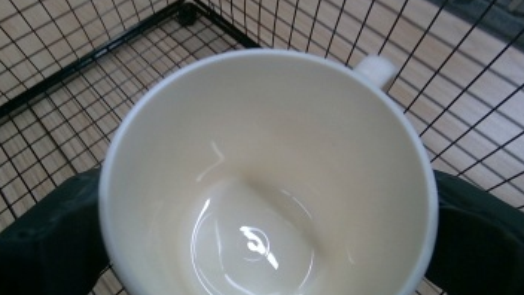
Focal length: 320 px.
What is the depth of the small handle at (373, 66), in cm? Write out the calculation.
Real span ≈ 1.2 cm
Edge pixels: (363, 60), (391, 78)
Span in the image = √((391 - 363)² + (78 - 60)²) = 33 px
Depth = focal length × real span / span in the image = 320 × 1.2 / 33 = 11.6 cm
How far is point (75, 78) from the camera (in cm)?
22.0
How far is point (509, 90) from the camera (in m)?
0.203
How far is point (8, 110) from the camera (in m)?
0.207
